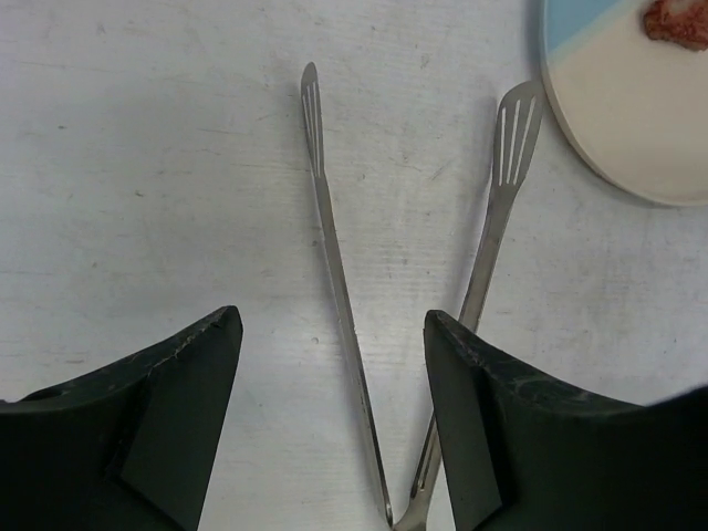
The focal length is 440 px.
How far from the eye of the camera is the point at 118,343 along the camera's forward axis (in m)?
0.230

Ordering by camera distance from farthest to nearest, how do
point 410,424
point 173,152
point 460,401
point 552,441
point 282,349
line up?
point 410,424, point 282,349, point 173,152, point 460,401, point 552,441

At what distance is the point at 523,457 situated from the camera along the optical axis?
6.4cm

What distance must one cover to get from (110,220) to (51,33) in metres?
0.092

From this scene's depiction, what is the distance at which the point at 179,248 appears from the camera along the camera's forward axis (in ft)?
0.756

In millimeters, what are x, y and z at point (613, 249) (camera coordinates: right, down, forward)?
(173, -13, 279)

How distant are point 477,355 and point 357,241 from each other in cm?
15.5

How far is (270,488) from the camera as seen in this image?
0.840 ft

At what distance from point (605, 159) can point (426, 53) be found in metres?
0.126

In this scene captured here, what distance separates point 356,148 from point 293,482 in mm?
199

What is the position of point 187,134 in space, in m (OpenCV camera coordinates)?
(-0.082, -0.070, 0.224)

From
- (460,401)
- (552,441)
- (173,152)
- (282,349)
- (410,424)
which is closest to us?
(552,441)

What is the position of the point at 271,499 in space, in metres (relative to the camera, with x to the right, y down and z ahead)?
(-0.044, 0.137, 0.257)

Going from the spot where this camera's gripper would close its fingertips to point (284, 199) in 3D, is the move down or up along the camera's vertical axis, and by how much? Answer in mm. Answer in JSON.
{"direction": "up", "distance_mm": 55}

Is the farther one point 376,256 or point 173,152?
point 376,256

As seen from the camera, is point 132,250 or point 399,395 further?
point 399,395

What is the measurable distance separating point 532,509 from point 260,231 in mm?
195

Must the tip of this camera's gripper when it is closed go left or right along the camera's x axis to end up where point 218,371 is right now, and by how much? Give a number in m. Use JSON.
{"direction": "left", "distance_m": 0.032}

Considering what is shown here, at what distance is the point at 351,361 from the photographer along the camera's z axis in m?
0.256

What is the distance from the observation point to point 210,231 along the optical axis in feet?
0.762

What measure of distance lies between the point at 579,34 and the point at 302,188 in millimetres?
184

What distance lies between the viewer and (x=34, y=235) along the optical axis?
0.711 ft

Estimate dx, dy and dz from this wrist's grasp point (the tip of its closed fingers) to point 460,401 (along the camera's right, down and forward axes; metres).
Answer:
(0.032, 0.013, -0.050)

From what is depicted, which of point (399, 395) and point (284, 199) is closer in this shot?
point (284, 199)

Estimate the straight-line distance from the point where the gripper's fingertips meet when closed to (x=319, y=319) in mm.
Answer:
101

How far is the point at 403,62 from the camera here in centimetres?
24.0

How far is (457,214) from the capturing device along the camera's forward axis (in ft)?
0.842
